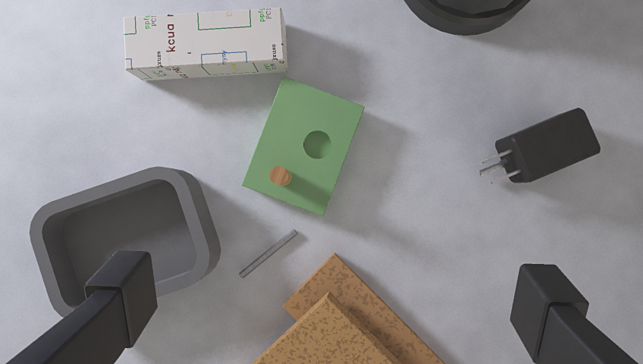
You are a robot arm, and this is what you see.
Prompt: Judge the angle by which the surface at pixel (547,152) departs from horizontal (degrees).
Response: 0°

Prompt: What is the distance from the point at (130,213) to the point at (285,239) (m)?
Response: 0.10 m

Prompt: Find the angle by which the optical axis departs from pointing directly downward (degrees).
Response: 2°

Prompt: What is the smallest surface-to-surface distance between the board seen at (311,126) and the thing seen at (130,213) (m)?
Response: 0.03 m

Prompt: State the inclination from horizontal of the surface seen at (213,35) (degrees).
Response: 0°

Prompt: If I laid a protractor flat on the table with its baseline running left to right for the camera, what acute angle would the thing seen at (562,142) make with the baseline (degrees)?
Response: 23°

